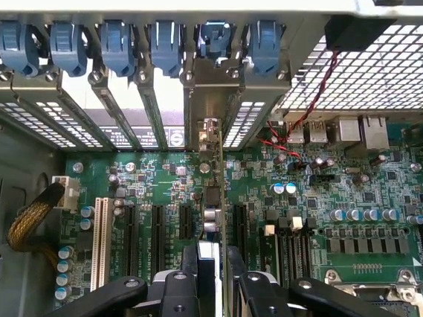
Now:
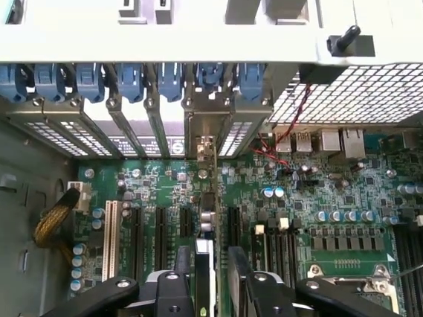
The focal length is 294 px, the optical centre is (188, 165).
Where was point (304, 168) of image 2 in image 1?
[318, 161]
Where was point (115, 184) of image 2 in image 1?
[106, 179]
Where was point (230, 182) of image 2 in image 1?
[235, 177]
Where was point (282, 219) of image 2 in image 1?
[294, 219]
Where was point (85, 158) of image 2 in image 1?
[73, 150]
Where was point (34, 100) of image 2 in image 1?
[1, 74]
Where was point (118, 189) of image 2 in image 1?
[110, 185]
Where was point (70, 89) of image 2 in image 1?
[45, 61]
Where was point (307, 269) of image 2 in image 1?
[322, 274]
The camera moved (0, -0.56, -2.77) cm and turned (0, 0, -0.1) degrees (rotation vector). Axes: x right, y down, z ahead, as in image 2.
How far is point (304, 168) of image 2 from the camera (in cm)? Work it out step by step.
Match in image 1: (318, 161)
Lens distortion: small
With the camera's turn undone = (318, 161) rotated by (0, 0, 0.1) degrees = (318, 161)
Shift in x = 318 - 304 = 14 px
Pixels from centre = 318 - 188 = 130 px
Depth = (focal length · move right - pixels from centre · move ahead) / shift = (294 · 0 - 130 · (-2.77)) / 14 = (0 - (-360.1)) / 14 = 360.1 / 14 = 25.7 cm
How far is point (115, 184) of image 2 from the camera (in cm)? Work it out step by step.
Match in image 1: (106, 179)
Lens distortion: small
With the camera's turn undone = (106, 179) rotated by (0, 0, 0.1) degrees = (106, 179)
Shift in x = 106 - 115 = -9 px, too small to triangulate
Estimated depth ≈ 25.8 cm
